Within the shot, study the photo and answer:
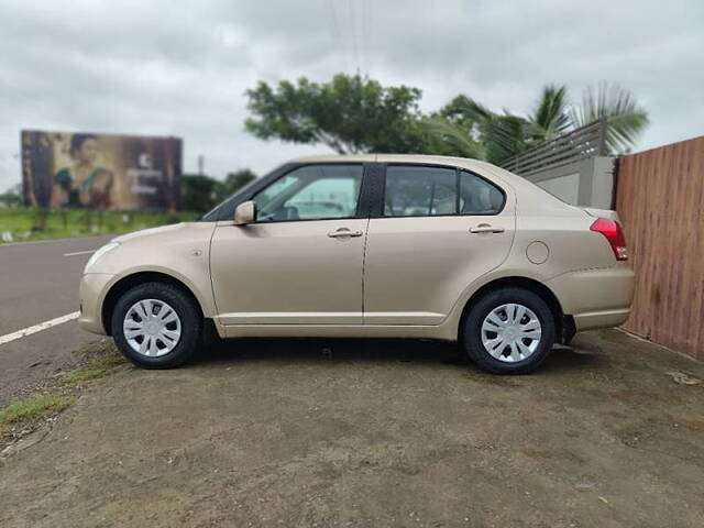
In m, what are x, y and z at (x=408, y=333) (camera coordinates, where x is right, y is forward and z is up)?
(0.43, 4.01, -0.53)

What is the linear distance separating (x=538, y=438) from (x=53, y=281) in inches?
338

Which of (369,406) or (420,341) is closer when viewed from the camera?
(369,406)

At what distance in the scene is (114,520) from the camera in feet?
7.14

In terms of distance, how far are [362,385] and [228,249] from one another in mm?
1404

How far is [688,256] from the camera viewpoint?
4.60 metres

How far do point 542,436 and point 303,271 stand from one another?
1.95 metres

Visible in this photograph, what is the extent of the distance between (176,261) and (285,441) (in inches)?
68.9

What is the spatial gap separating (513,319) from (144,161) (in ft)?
159

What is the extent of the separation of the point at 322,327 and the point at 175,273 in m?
1.16

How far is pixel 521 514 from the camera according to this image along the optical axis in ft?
7.27

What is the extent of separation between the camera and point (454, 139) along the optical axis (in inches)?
408

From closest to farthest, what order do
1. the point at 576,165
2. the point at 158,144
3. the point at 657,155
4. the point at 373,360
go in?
1. the point at 373,360
2. the point at 657,155
3. the point at 576,165
4. the point at 158,144

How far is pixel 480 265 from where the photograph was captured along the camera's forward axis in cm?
391

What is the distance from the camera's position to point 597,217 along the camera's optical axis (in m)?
3.99

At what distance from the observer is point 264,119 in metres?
25.2

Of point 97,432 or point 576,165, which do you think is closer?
point 97,432

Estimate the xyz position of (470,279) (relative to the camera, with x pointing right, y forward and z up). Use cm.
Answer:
(87, 391, -12)

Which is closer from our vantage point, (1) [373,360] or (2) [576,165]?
(1) [373,360]

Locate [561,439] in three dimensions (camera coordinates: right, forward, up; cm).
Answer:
(115, 292, -96)

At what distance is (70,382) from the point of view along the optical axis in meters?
3.90

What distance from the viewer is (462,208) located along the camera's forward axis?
4047 millimetres

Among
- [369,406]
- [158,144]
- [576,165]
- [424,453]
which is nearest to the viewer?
[424,453]
